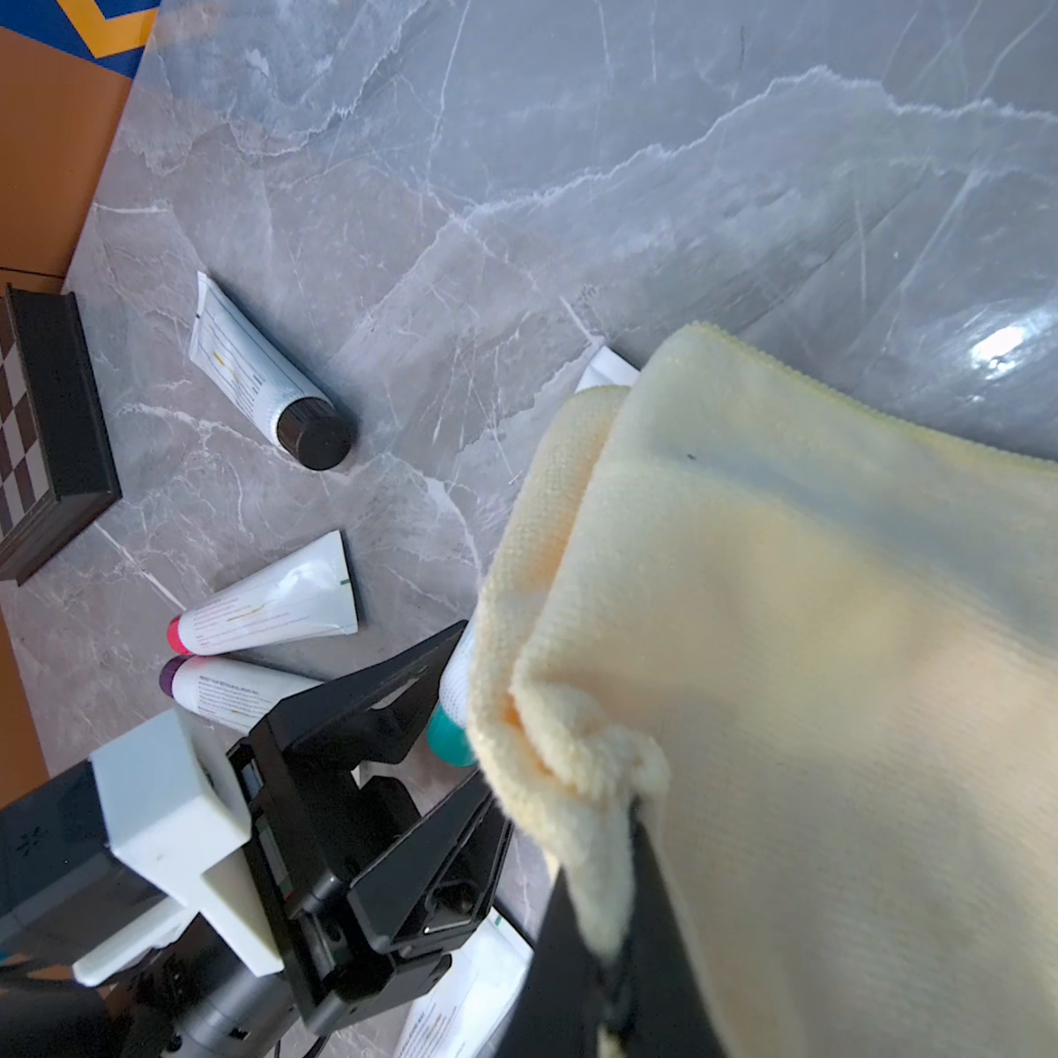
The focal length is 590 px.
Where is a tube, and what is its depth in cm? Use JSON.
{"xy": [231, 350], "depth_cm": 30.7}
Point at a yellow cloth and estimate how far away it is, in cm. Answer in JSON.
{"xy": [994, 733], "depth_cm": 13.5}
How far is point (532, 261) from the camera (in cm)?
22.5
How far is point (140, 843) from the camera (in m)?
0.143
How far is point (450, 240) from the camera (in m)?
0.247
